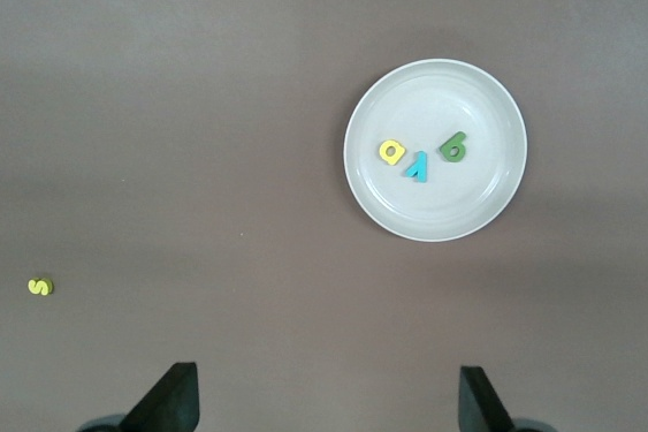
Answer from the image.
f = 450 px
Planning a pinch grasp on the plate seen at (432, 186): how wide is it? Use a full sentence.
From the image, the width of the plate seen at (432, 186) is estimated at 7.7 inches.
How much distance separates the camera from the plate seen at (432, 186)? Use a full sentence.
The distance between the lens and the plate seen at (432, 186) is 20.1 inches.
